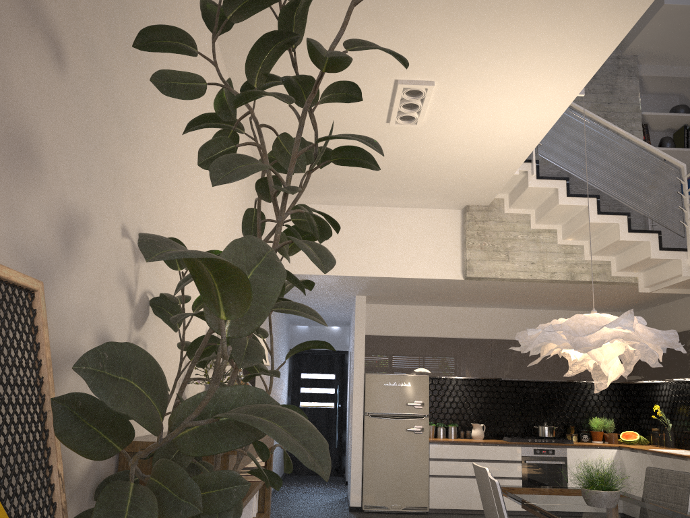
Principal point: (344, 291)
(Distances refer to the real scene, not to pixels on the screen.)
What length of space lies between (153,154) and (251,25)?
149 centimetres

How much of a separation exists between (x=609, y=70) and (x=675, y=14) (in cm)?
87

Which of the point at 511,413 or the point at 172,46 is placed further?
the point at 511,413

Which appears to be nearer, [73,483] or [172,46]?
[172,46]

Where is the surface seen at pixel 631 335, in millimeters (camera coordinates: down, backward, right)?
(275, -3754, 1800)

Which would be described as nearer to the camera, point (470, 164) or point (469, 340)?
point (470, 164)

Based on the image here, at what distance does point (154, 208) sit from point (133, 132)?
386mm

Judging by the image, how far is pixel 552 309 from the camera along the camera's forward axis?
853cm

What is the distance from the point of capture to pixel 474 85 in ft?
13.8

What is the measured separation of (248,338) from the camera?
4.49 feet

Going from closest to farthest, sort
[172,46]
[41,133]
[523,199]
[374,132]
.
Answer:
[41,133], [172,46], [374,132], [523,199]

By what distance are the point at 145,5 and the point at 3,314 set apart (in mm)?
1606

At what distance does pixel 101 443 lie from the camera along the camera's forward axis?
113 centimetres

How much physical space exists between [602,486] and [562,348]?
923 millimetres

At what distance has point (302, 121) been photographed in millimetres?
1371

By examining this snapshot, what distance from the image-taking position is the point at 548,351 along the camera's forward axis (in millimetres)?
4114

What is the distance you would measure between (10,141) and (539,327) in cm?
342

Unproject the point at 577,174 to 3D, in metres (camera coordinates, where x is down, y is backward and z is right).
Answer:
(-1.15, -5.83, 2.27)

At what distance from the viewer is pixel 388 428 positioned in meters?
7.54

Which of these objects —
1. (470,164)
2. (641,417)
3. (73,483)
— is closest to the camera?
(73,483)

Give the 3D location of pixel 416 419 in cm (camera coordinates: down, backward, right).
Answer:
(161, -757, 90)

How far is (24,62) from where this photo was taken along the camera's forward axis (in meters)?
1.48

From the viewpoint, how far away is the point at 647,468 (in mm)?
4557
